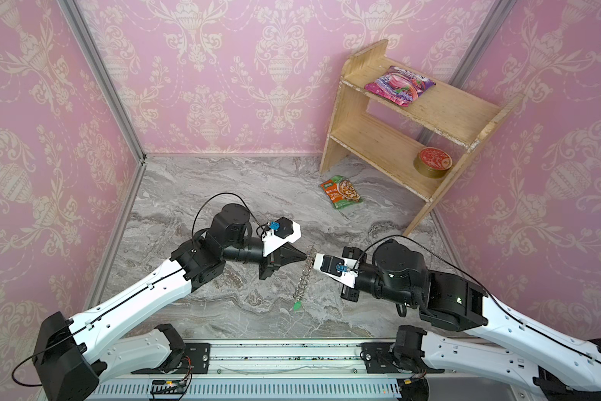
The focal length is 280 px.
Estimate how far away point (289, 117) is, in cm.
112.9
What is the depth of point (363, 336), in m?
0.785
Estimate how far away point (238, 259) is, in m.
0.585
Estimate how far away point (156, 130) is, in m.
1.176
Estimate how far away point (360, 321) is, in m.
0.806
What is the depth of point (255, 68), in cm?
97.4
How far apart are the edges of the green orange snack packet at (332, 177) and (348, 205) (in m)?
0.135
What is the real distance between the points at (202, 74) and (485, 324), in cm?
97.7
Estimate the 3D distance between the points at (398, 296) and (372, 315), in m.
0.382
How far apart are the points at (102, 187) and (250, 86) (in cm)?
62.9
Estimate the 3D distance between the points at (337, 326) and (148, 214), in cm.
73.5
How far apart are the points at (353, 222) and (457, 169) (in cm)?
38.9
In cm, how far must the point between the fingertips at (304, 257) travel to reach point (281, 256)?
7.7
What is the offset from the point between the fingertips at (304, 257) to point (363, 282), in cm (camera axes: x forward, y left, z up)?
-10.5, -9.4, -1.9
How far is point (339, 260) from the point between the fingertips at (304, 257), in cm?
14.5
